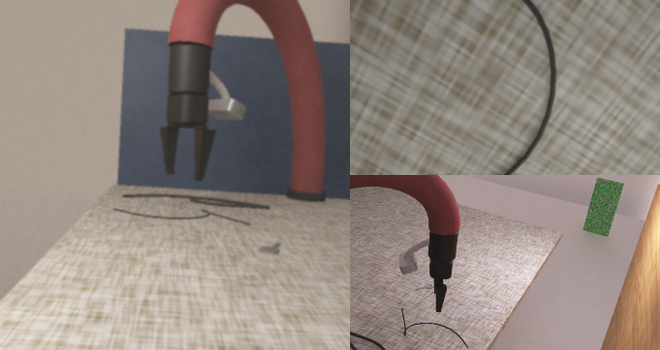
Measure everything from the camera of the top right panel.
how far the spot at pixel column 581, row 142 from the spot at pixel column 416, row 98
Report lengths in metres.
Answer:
Best guess: 0.103m.
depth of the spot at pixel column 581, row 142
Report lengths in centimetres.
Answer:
Depth: 18.6cm.
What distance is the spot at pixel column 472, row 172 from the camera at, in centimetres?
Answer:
It's about 20.3cm away.
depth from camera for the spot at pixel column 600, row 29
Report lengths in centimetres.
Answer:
Its depth is about 16.5cm.
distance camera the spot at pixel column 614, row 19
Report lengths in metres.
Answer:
That's 0.163m.
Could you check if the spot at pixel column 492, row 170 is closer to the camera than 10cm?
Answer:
nope
